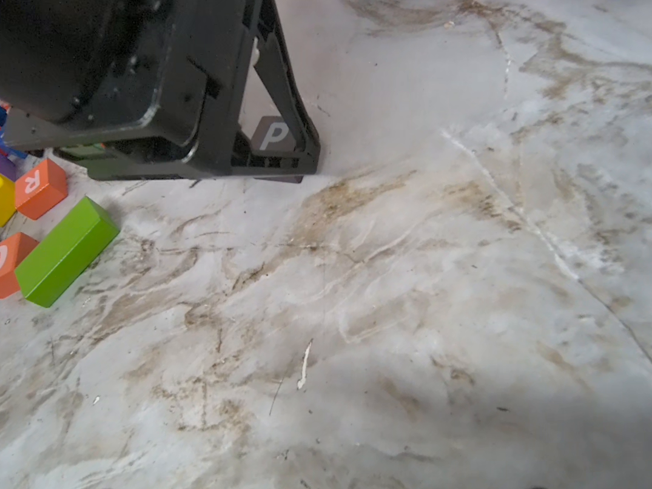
How far into the scene is the green bar at (x=67, y=250), counting from the camera? Answer in mm. Format: JSON -> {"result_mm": 233}
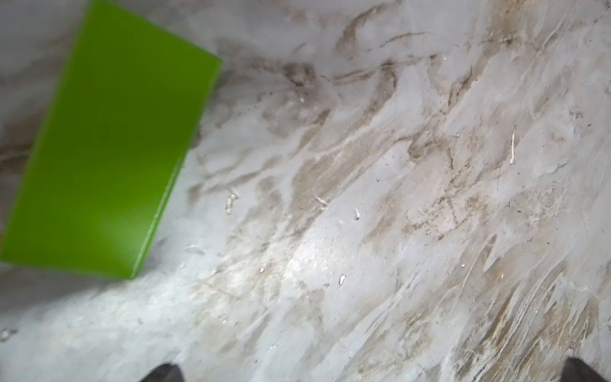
How far into the scene is the green bar at (x=113, y=144), counting from the camera? Answer in mm. Format: JSON -> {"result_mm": 97}
